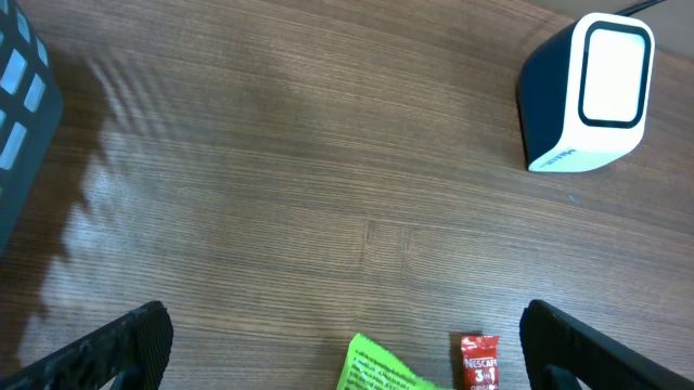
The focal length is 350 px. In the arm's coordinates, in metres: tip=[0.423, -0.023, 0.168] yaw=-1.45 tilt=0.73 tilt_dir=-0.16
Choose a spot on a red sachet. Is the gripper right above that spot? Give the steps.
Red sachet: pixel (478, 346)
Where the gripper would land: (288, 295)
Offset right in the image ≈ 0.156 m
Offset up in the image ≈ -0.041 m
Image right, in the arm's axes = (cos(yaw), sin(yaw)) = (cos(-1.45), sin(-1.45)) = (0.121, -0.993)
Image up, in the arm's axes = (-sin(yaw), cos(yaw)) = (0.993, 0.121)
Move = offset right · image right + offset up · image up = 0.156 · (0.121, -0.993) + (-0.041) · (0.993, 0.121) = (-0.022, -0.160) m
Goal = tip + move = (0.423, -0.023) + (-0.022, -0.160) = (0.401, -0.183) m
Distance to move = √((-0.022)² + (-0.160)²) = 0.162 m
Lined up (within 0.02 m)? 0.162 ≥ 0.02, so no
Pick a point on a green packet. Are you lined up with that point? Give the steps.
Green packet: pixel (374, 369)
Where the gripper would land: (288, 295)
Offset right in the image ≈ 0.059 m
Offset up in the image ≈ -0.051 m
Image right, in the arm's axes = (cos(yaw), sin(yaw)) = (cos(-1.45), sin(-1.45)) = (0.121, -0.993)
Image up, in the arm's axes = (-sin(yaw), cos(yaw)) = (0.993, 0.121)
Move = offset right · image right + offset up · image up = 0.059 · (0.121, -0.993) + (-0.051) · (0.993, 0.121) = (-0.044, -0.065) m
Goal = tip + move = (0.423, -0.023) + (-0.044, -0.065) = (0.379, -0.088) m
Distance to move = √((-0.044)² + (-0.065)²) = 0.078 m
Lined up (within 0.02 m)? 0.078 ≥ 0.02, so no
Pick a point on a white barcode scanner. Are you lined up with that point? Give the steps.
White barcode scanner: pixel (583, 81)
Where the gripper would land: (288, 295)
Offset right in the image ≈ 0.228 m
Offset up in the image ≈ 0.173 m
Image right, in the arm's axes = (cos(yaw), sin(yaw)) = (cos(-1.45), sin(-1.45)) = (0.121, -0.993)
Image up, in the arm's axes = (-sin(yaw), cos(yaw)) = (0.993, 0.121)
Move = offset right · image right + offset up · image up = 0.228 · (0.121, -0.993) + 0.173 · (0.993, 0.121) = (0.199, -0.205) m
Goal = tip + move = (0.423, -0.023) + (0.199, -0.205) = (0.622, -0.228) m
Distance to move = √(0.199² + (-0.205)²) = 0.286 m
Lined up (within 0.02 m)? 0.286 ≥ 0.02, so no
